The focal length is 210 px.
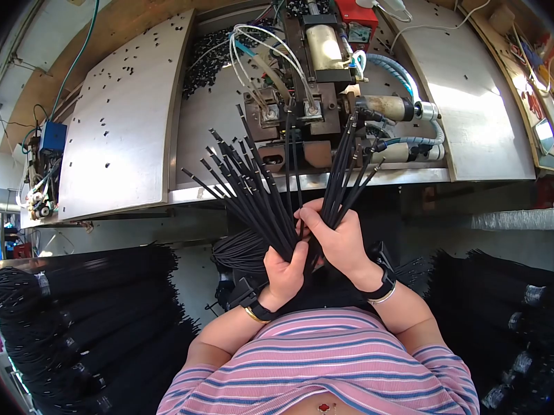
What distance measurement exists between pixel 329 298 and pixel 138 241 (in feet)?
4.354

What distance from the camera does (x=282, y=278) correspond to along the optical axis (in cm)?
30.5

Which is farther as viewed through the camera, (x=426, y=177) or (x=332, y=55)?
(x=426, y=177)

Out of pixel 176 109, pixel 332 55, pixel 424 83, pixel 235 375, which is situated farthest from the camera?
pixel 176 109

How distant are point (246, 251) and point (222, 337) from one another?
0.188 m

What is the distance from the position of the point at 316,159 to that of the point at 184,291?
42.96 inches

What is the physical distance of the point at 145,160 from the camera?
34.6cm

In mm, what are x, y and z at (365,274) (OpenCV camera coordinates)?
(125, 94, 271)

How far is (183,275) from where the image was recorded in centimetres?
100.7

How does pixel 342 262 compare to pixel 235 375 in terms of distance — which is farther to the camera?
pixel 342 262

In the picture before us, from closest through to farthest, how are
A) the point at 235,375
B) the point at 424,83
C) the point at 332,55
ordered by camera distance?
the point at 235,375 < the point at 332,55 < the point at 424,83

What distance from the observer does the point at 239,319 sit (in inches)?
13.57

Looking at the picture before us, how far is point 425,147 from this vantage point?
0.223 m

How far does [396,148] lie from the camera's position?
0.250 meters

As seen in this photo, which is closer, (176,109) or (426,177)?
(426,177)

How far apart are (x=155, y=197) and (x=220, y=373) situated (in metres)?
0.303

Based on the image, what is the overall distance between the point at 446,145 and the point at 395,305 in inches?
11.44

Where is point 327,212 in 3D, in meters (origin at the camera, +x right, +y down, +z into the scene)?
(0.064, 0.007, 0.264)

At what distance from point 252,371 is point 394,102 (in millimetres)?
390

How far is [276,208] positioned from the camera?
256 millimetres

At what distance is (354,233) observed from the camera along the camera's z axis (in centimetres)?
26.5

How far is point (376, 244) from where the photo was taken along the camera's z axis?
32.5cm

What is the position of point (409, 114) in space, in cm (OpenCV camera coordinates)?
(18.2, -12.9, 23.1)
